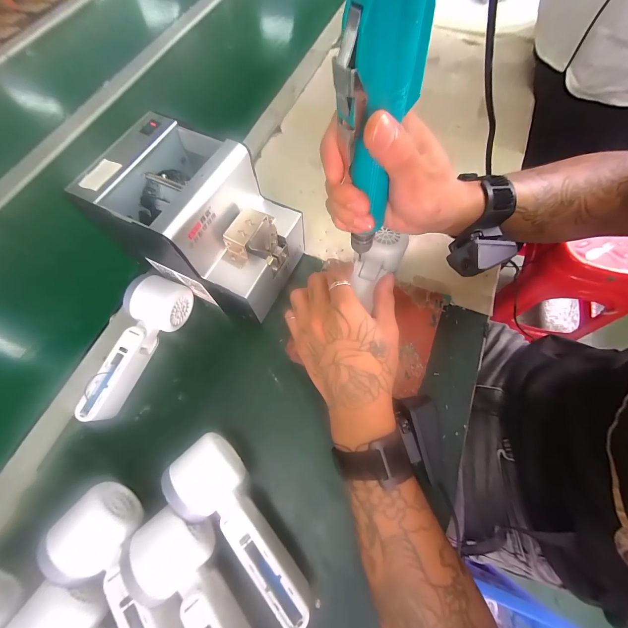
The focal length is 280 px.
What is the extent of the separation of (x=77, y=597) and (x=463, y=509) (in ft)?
1.426

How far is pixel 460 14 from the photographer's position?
23.33 inches

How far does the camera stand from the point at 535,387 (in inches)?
15.43

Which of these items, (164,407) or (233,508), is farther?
(164,407)

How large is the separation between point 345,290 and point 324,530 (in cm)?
23.4

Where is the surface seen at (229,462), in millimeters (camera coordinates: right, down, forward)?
(-80, 141, 264)

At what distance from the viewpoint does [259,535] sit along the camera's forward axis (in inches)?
9.41

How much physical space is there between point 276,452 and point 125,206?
29.1 centimetres

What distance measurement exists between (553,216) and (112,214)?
16.47 inches

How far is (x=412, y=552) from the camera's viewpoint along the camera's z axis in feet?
0.664

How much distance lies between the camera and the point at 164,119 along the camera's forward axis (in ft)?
0.915

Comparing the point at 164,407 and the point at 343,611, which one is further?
the point at 164,407

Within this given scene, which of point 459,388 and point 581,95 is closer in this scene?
point 459,388

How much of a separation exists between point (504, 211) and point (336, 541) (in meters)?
0.348

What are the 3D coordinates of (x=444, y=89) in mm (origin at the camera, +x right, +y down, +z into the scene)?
(240, -415, 515)

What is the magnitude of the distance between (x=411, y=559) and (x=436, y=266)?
0.302 meters

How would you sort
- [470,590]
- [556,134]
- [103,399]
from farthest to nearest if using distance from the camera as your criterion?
[556,134] → [103,399] → [470,590]

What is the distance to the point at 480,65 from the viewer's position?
1.723ft

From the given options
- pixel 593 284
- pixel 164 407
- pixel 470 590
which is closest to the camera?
pixel 470 590

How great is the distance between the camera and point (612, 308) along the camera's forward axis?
2.415 feet

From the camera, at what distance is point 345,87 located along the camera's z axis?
0.149 m

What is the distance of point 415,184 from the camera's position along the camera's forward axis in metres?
0.193

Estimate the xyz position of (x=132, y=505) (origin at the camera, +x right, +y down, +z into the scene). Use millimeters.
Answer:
(-174, 183, 267)
